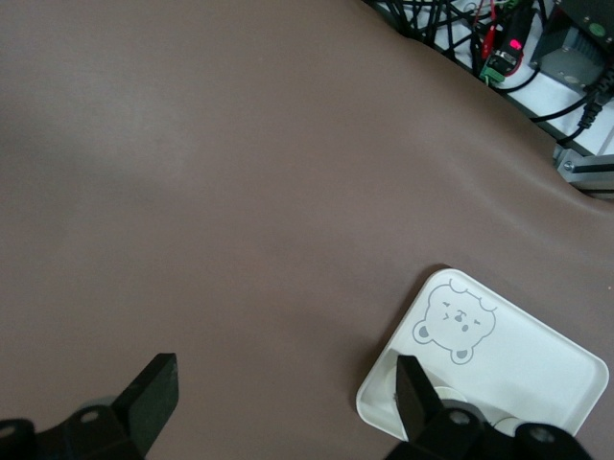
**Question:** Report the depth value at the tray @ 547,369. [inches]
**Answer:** 20 in.

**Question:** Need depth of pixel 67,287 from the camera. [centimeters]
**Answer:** 40 cm.

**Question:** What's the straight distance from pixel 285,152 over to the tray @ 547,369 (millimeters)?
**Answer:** 449 mm.

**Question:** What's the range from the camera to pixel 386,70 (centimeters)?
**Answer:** 42 cm.

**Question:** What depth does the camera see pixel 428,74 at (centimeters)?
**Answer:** 43 cm.

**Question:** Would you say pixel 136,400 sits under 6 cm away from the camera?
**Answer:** No.

